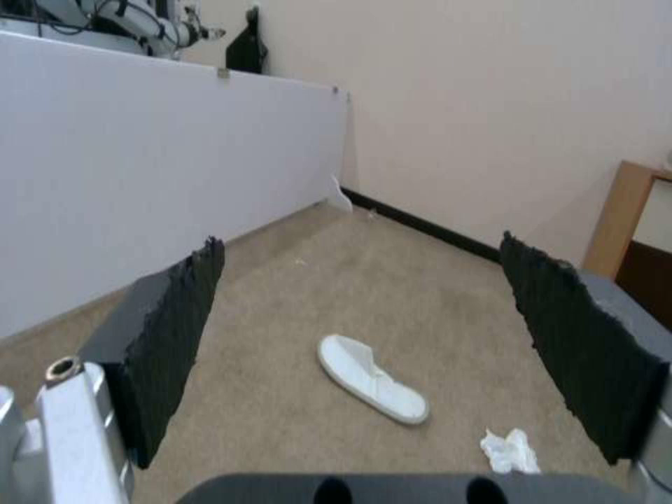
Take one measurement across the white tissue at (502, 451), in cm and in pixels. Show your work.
Actual size ≈ 10.4 cm
Edge pixels: (482, 451), (534, 451)
Size in the image = 534 - 482 = 52 px
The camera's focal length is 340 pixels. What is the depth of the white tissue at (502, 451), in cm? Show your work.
Depth = focal length · actual size / size in the image = 340 · 10.4 / 52 = 68.0 cm
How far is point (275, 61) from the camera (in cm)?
182.3
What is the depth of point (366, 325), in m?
0.935
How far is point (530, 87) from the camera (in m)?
1.348
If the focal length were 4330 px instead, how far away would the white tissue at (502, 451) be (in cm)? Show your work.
Depth = focal length · actual size / size in the image = 4330 · 10.4 / 52 = 866.0 cm
